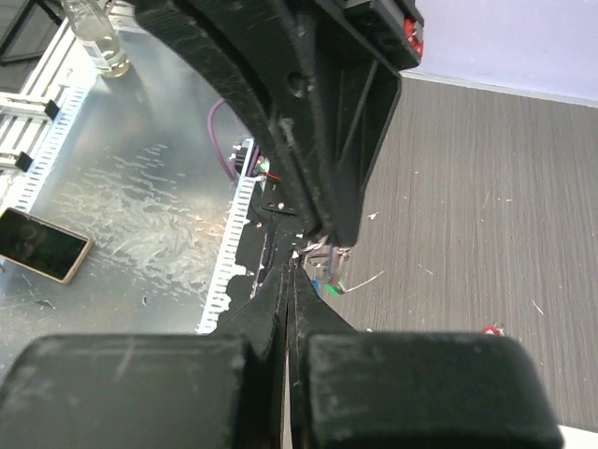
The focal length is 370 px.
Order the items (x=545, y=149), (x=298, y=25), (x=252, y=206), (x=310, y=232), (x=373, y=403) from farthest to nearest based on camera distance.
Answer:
(x=545, y=149)
(x=252, y=206)
(x=310, y=232)
(x=298, y=25)
(x=373, y=403)

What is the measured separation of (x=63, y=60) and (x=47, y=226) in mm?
379

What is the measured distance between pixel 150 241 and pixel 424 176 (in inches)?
19.15

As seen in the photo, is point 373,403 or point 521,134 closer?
point 373,403

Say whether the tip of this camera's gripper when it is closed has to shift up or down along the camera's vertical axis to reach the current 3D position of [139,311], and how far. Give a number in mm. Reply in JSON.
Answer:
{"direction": "down", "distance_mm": 108}

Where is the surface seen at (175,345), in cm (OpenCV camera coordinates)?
(-1.1, 1.1, 3.4)

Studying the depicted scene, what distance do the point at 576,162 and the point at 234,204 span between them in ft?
2.079

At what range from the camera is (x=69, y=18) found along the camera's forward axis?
620 mm

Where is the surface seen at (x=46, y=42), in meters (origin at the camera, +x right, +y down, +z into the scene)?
(-1.232, -0.925, 1.806)

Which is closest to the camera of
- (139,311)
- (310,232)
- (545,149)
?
(310,232)

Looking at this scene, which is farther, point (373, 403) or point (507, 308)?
point (507, 308)

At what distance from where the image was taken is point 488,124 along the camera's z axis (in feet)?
2.305

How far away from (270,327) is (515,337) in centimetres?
60.1

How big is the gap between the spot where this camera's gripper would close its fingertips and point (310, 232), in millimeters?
28

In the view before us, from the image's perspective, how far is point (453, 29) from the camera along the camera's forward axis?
27.31 inches

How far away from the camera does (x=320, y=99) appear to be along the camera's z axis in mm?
126

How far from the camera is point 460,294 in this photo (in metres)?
0.578

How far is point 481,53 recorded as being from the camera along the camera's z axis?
2.382ft

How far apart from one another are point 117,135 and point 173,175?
0.469 ft

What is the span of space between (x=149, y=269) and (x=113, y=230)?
96 mm

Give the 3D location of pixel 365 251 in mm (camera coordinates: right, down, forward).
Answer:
(118, 37, 603)

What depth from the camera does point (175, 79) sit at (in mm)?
729

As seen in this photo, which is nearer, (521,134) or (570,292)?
(570,292)

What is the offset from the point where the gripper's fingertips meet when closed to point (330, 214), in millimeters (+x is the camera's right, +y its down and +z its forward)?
(18, -24, 6)

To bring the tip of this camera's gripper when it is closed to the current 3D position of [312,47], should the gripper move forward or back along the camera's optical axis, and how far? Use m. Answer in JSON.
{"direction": "back", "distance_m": 0.034}

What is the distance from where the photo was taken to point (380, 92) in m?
0.164

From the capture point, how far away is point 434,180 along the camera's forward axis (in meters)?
0.655
